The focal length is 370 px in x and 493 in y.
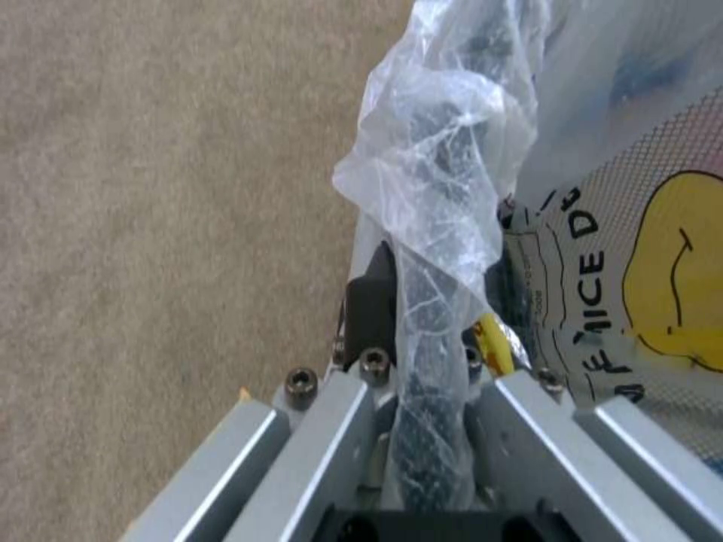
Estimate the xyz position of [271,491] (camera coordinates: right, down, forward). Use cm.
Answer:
(-1.6, 2.9, 6.6)

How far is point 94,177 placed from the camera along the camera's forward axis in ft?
1.234

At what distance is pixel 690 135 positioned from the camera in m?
0.168

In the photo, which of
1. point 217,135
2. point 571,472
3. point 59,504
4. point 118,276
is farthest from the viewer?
point 217,135

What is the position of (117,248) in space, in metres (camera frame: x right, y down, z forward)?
(-0.238, -0.018, 0.360)

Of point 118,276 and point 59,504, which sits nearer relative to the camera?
point 59,504

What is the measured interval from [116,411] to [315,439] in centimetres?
32.7

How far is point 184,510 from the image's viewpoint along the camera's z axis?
6.3cm

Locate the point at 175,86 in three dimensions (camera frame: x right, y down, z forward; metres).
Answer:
(-0.212, -0.161, 0.422)

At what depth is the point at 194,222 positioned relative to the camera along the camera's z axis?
0.381 meters

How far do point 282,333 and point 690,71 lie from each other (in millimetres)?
326

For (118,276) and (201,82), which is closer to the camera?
(118,276)

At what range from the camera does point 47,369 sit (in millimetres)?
322

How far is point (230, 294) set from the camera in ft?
1.208

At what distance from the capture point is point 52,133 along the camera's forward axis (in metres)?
0.383

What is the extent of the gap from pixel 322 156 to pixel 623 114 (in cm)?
30.6

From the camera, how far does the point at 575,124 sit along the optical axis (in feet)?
0.653

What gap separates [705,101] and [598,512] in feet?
0.563

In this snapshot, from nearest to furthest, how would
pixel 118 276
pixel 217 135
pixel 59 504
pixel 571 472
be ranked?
pixel 571 472, pixel 59 504, pixel 118 276, pixel 217 135

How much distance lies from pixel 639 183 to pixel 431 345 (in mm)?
166

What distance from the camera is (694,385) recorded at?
0.629ft

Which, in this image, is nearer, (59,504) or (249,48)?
(59,504)
